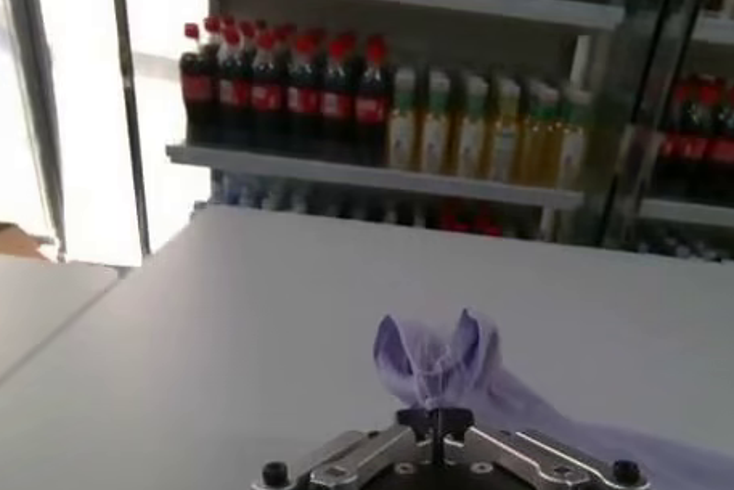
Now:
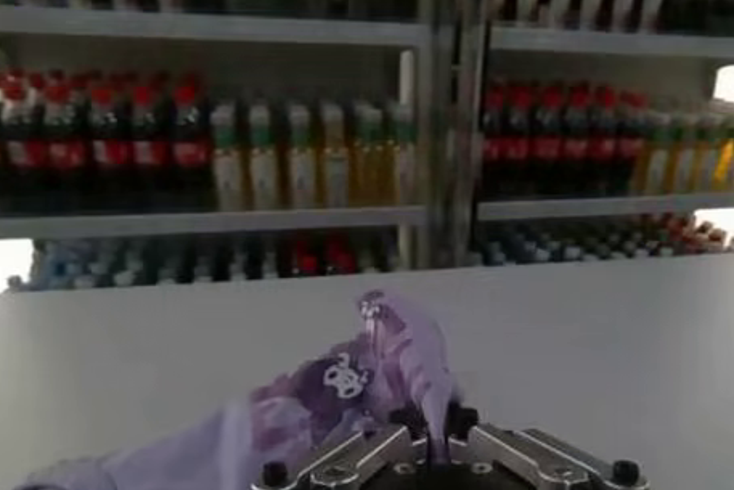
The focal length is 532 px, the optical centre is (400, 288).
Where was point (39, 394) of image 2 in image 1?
[279, 294]
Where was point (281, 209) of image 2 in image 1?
[444, 175]
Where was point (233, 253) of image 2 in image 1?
[385, 209]
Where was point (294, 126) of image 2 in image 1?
[471, 96]
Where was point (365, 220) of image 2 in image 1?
[521, 198]
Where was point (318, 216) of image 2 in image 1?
[477, 187]
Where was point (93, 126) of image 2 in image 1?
[292, 74]
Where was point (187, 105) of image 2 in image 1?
[376, 64]
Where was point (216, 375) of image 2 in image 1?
[423, 307]
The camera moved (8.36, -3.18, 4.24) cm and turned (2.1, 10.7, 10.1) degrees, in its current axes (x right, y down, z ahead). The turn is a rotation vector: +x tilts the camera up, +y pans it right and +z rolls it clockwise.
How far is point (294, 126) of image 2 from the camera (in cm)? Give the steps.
In image 1: (471, 96)
Lens distortion: small
Corrected for the turn = (471, 96) rotated by (-2.1, -10.7, -10.1) degrees = (339, 117)
Parallax in x = 339 − 294 = 45 px
Pixels from centre = 339 − 400 = -61 px
Depth = (focal length × move right − pixels from centre × move ahead) ÷ parallax = (532 × 8.36 − (-61) × 4.24) ÷ 45 = (4447.52 − (-258.64)) ÷ 45 = 4706.16 ÷ 45 = 104.6 cm
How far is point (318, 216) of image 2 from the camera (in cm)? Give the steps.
In image 1: (477, 187)
Lens distortion: small
Corrected for the turn = (477, 187) rotated by (-2.1, -10.7, -10.1) degrees = (361, 205)
Parallax in x = 361 − 318 = 43 px
Pixels from centre = 361 − 400 = -39 px
Depth = (focal length × move right − pixels from centre × move ahead) ÷ parallax = (532 × 8.36 − (-39) × 4.24) ÷ 43 = (4447.52 − (-165.36)) ÷ 43 = 4612.88 ÷ 43 = 107.3 cm
